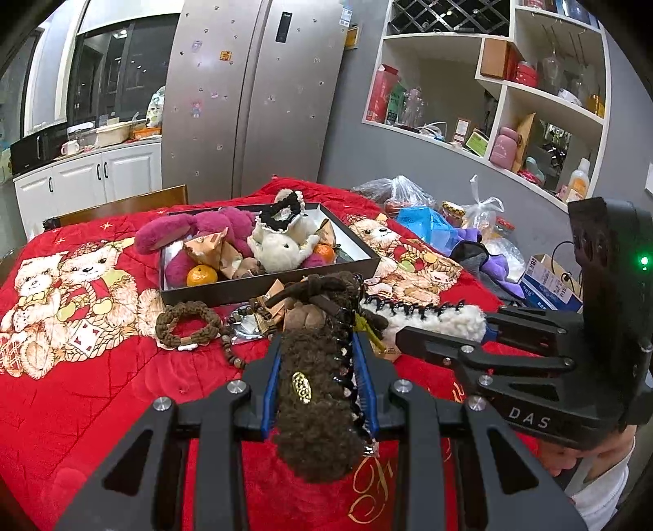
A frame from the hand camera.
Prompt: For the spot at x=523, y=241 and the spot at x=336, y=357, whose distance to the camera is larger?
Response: The spot at x=523, y=241

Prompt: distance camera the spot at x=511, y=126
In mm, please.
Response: 531 millimetres

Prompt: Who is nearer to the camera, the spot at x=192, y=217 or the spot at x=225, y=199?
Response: The spot at x=192, y=217

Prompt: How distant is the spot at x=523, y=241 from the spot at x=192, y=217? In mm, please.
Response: 795 millimetres

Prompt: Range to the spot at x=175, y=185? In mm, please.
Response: 1083 millimetres

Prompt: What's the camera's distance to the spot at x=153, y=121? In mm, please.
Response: 1164 millimetres

